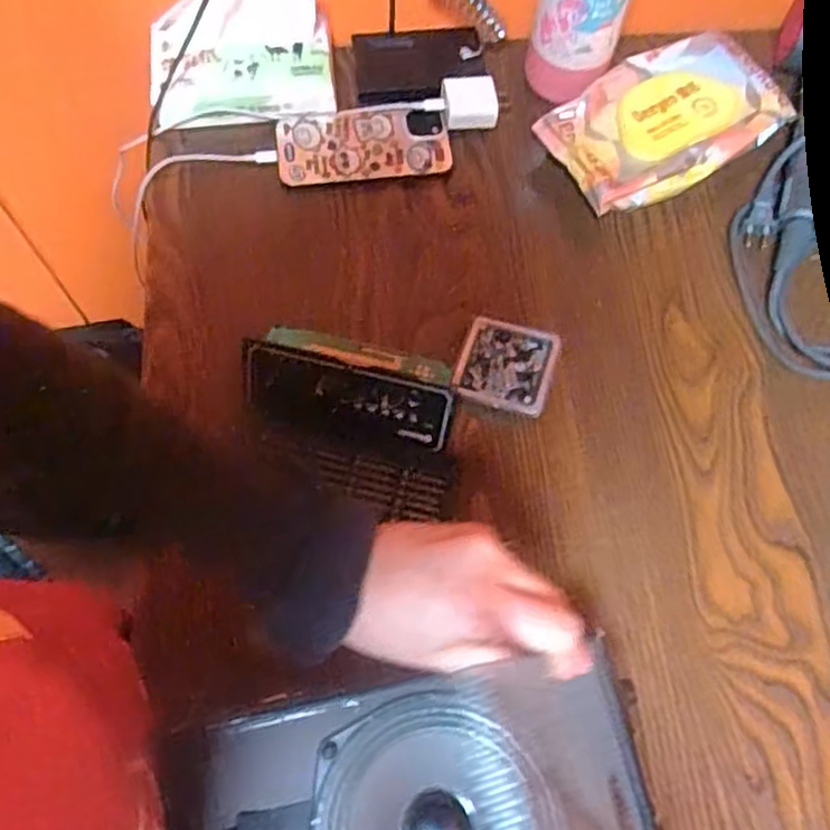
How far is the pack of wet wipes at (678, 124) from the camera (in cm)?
62.1
